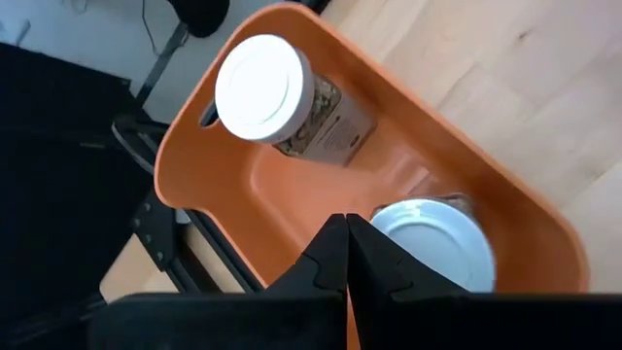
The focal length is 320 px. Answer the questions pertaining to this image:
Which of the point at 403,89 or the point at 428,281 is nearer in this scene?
the point at 428,281

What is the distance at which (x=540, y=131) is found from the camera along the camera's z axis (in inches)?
7.16

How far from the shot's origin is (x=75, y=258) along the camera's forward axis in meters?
0.79

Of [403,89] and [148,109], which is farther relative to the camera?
[148,109]

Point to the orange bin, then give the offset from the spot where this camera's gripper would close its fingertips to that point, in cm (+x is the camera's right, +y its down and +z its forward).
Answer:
(291,194), offset (-2.8, -0.6, 13.6)

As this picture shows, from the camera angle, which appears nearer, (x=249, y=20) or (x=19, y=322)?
(x=249, y=20)

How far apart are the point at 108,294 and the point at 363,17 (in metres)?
0.38

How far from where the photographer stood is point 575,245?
4.38 inches

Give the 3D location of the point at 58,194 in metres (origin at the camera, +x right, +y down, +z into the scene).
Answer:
(-0.705, 0.047, 0.862)

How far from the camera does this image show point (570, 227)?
0.11 metres

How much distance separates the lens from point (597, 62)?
6.76 inches

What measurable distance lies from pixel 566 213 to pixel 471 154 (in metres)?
0.10

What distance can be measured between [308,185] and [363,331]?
0.539 feet

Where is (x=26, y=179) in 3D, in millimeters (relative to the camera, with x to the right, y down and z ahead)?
(-756, 3, 822)

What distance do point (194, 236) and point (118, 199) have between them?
890mm

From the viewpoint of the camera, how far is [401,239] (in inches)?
4.18

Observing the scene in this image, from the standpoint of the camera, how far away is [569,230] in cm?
11.2

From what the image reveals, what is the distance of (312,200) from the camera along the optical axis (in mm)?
239
